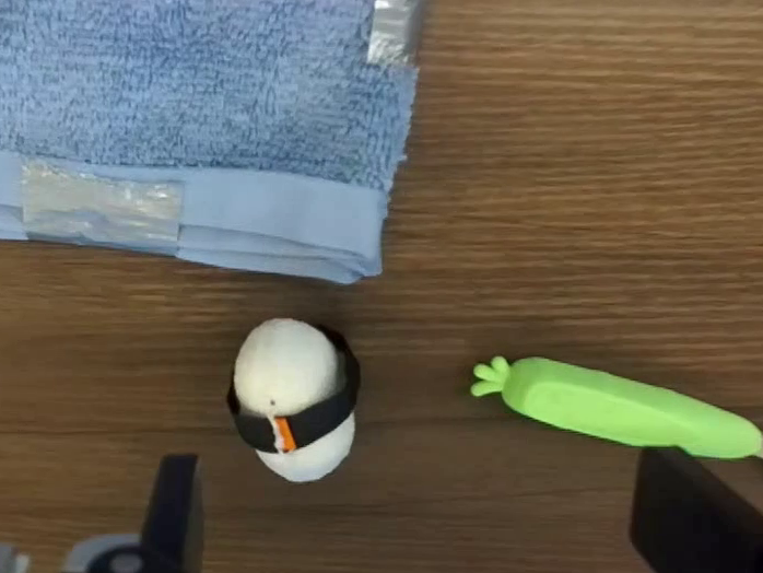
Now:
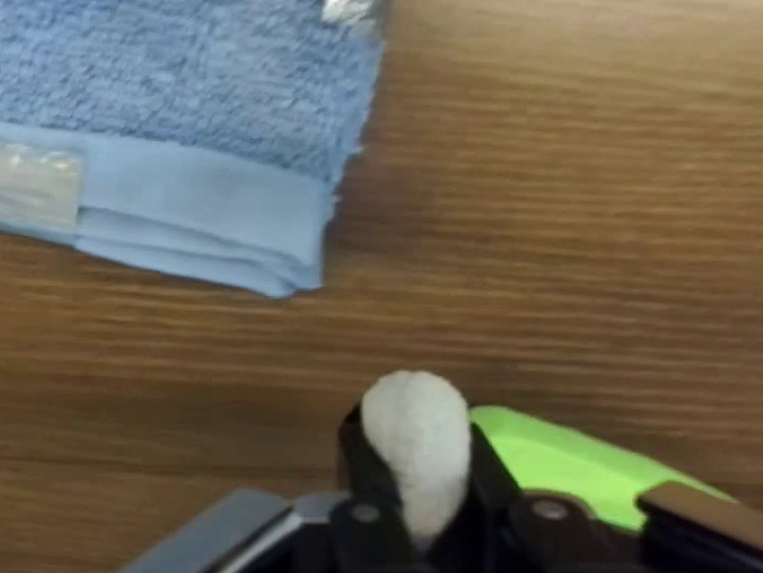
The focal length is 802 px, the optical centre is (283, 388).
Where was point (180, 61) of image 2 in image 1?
[253, 104]
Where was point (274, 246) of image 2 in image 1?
[344, 246]
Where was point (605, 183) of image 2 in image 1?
[615, 163]
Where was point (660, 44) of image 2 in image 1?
[655, 42]
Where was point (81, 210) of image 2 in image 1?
[181, 228]
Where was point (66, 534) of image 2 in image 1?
hidden
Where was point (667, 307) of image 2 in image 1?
[676, 264]
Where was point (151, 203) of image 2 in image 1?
[238, 220]
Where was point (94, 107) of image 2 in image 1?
[187, 147]
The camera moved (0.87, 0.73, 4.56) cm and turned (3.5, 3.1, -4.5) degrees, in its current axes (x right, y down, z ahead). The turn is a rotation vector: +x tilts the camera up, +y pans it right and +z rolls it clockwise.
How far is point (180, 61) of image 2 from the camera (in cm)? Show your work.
Match in image 1: (253, 104)
Lens distortion: small
Without the rotation = (253, 104) rotated by (-3.5, -3.1, 4.5) degrees = (231, 154)
Parallax in y = 154 - 61 = 93 px
Pixels from centre = 154 - 388 = -234 px
Depth = (focal length * move down - pixels from centre * move ahead) / parallax = (802 * 0.73 - (-234) * 4.56) / 93 = (585.46 - (-1067.04)) / 93 = 1652.5 / 93 = 17.8 cm
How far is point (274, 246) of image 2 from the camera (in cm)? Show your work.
Match in image 1: (344, 246)
Lens distortion: small
Without the rotation = (344, 246) rotated by (-3.5, -3.1, 4.5) degrees = (309, 300)
Parallax in y = 300 - 246 = 54 px
Pixels from centre = 300 - 388 = -88 px
Depth = (focal length * move down - pixels from centre * move ahead) / parallax = (802 * 0.73 - (-88) * 4.56) / 54 = (585.46 - (-401.28)) / 54 = 986.74 / 54 = 18.3 cm
